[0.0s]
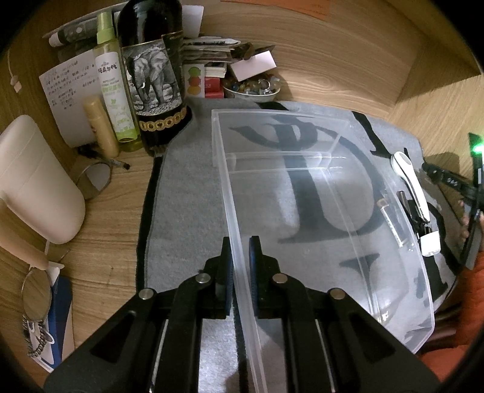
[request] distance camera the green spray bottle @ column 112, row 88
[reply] Around 6.2 inches.
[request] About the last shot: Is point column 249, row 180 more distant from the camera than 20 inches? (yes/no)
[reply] No.
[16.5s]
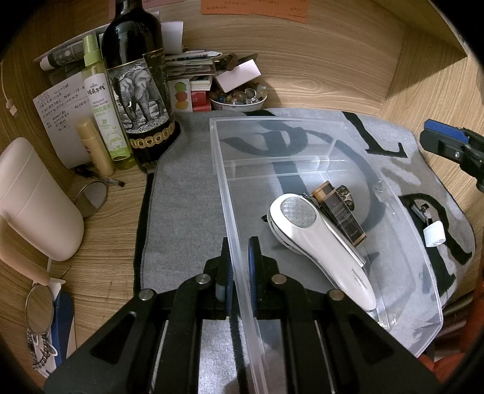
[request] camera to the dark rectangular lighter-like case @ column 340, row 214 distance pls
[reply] Around 6.8 inches.
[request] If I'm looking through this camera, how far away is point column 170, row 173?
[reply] Around 8.7 inches.
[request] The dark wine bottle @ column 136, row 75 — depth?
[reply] Around 5.3 inches.
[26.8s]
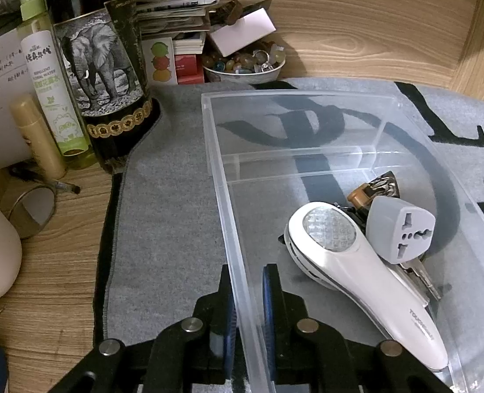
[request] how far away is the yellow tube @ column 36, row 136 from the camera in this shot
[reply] Around 8.2 inches.
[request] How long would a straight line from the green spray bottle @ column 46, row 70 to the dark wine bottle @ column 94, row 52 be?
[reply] Around 2.7 inches.
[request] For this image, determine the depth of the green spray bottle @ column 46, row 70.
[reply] Around 6.8 inches.
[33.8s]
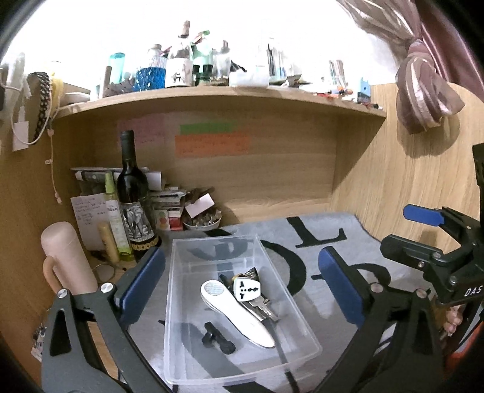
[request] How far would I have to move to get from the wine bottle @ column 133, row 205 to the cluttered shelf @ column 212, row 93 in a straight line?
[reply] Around 9.7 inches.
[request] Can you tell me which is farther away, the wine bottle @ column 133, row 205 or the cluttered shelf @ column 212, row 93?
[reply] The wine bottle.
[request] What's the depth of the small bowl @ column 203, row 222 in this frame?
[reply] Around 18.3 inches.
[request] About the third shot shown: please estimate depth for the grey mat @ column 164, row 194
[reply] Around 8.6 inches.
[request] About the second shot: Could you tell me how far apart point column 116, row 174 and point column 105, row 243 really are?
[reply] Around 4.7 inches.
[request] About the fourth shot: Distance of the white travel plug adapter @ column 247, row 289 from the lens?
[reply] Around 9.9 inches.
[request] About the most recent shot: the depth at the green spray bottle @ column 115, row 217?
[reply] Around 13.2 inches.
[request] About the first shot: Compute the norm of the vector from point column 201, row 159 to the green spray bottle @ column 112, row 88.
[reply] Around 6.0 inches.
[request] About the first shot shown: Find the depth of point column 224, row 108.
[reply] Around 10.3 inches.
